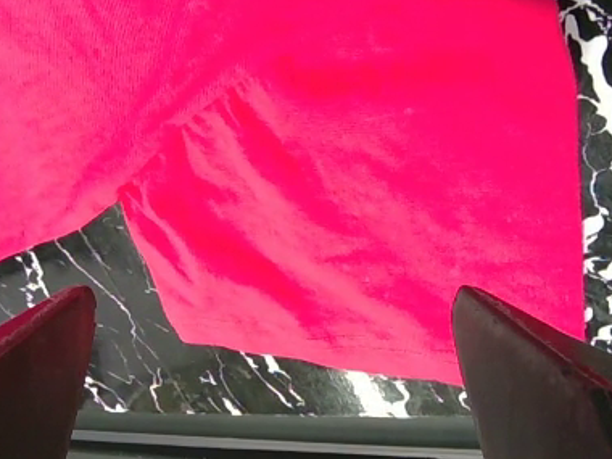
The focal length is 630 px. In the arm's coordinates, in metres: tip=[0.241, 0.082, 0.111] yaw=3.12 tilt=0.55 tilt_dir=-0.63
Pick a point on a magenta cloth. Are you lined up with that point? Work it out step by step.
Magenta cloth: pixel (277, 37)
Spot straight below the gripper: (398, 139)
Gap right in the picture ≈ -0.046 m
Gap up in the picture ≈ 0.031 m
Picture right, in the arm's axes = (cos(yaw), sin(yaw)) = (cos(3.12), sin(3.12)) = (-1.000, 0.022)
Picture up, in the arm's axes = (-sin(yaw), cos(yaw)) = (-0.022, -1.000)
Move = gap right × picture right + gap up × picture up = -0.046 × (-1.000, 0.022) + 0.031 × (-0.022, -1.000) = (0.045, -0.032) m
New position = tip + move = (0.241, 0.082) + (0.045, -0.032) = (0.286, 0.050) m
Distance to move = √(0.045² + (-0.032)²) = 0.055 m
Lined up (within 0.02 m)? 0.055 ≥ 0.02, so no
